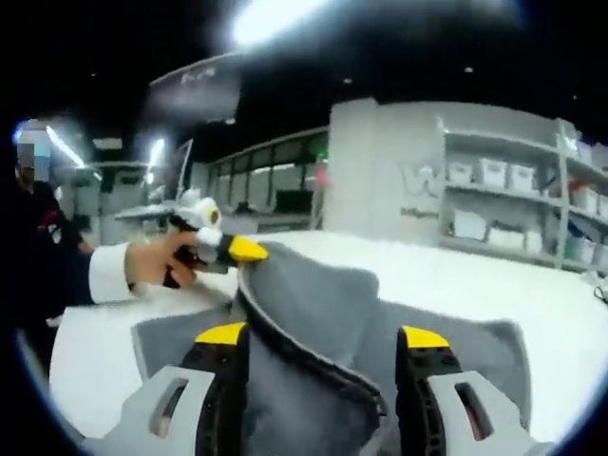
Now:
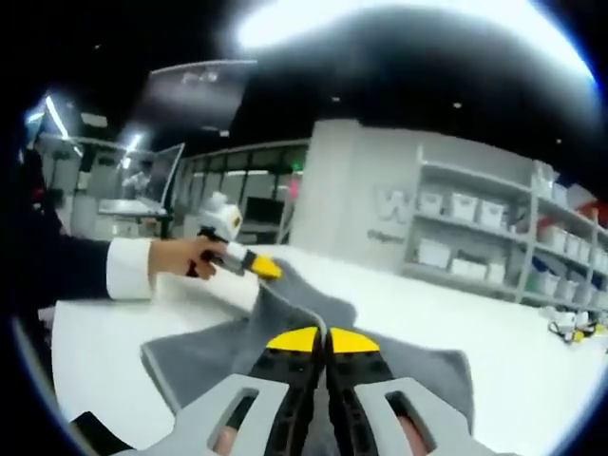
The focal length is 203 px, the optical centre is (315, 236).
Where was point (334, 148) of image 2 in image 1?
[354, 130]
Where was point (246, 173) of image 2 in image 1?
[271, 169]
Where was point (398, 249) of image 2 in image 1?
[433, 224]
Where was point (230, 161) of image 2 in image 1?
[253, 159]
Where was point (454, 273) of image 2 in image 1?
[492, 243]
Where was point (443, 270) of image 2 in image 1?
[480, 241]
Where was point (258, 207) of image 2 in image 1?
[288, 200]
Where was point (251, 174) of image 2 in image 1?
[276, 169]
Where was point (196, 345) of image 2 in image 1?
[194, 327]
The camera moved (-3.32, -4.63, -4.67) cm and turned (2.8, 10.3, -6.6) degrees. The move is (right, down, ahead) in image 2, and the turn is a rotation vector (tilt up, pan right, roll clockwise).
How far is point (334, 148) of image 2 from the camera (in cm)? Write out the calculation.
Same point in image 1: (354, 130)
Lens distortion: too large to triangulate
Depth by eye ≈ 267.0 cm
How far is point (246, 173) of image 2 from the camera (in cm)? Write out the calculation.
Same point in image 1: (271, 169)
Lens distortion: small
Without the rotation = (271, 169) rotated by (-2.8, -10.3, 6.6) degrees = (240, 170)
Parallax in x = 240 − 246 = -6 px, too small to triangulate
Depth by eye ≈ 412.7 cm
